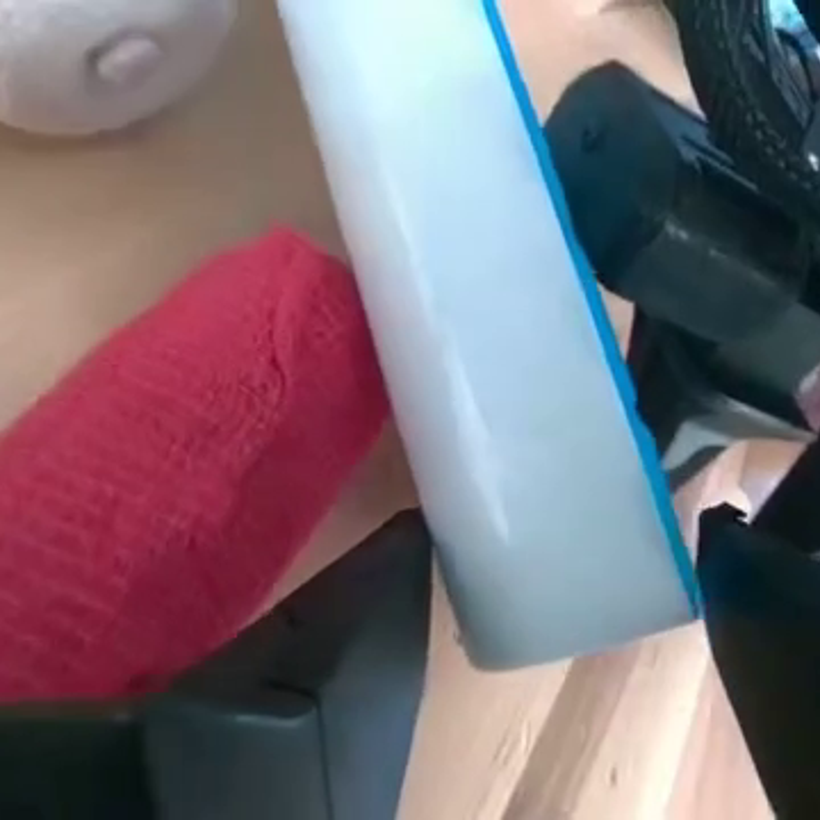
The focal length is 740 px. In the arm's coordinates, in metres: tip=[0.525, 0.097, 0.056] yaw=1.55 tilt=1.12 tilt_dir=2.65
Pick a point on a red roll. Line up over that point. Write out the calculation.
Red roll: at (62, 502)
Where the gripper would land: (577, 535)
Error right in the picture ≈ -0.063 m
Error up in the picture ≈ -0.007 m (measured parallel to the ground, though from here the point appears above the landing spot)
Picture right, in the arm's axes = (cos(yaw), sin(yaw)) = (cos(1.55), sin(1.55)) = (0.021, 1.000)
Picture up, in the arm's axes = (-sin(yaw), cos(yaw)) = (-1.000, 0.021)
Move = error right × picture right + error up × picture up = -0.063 × (0.021, 1.000) + (-0.007) × (-1.000, 0.021) = (0.006, -0.063) m
Goal = tip + move = (0.525, 0.097) + (0.006, -0.063) = (0.531, 0.034) m
Length of the move = √(0.006² + (-0.063)²) = 0.063 m
Lined up before moving (within 0.02 m)? 0.063 ≥ 0.02, so no
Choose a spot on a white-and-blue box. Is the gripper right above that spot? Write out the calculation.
White-and-blue box: at (547, 604)
Where the gripper would land: (577, 535)
Error right in the picture ≈ -0.007 m
Error up in the picture ≈ -0.012 m
Picture right, in the arm's axes = (cos(yaw), sin(yaw)) = (cos(1.55), sin(1.55)) = (0.021, 1.000)
Picture up, in the arm's axes = (-sin(yaw), cos(yaw)) = (-1.000, 0.021)
Move = error right × picture right + error up × picture up = -0.007 × (0.021, 1.000) + (-0.012) × (-1.000, 0.021) = (0.012, -0.007) m
Goal = tip + move = (0.525, 0.097) + (0.012, -0.007) = (0.537, 0.090) m
Length of the move = √(0.012² + (-0.007)²) = 0.014 m
Lined up (within 0.02 m)? 0.014 < 0.02, so yes
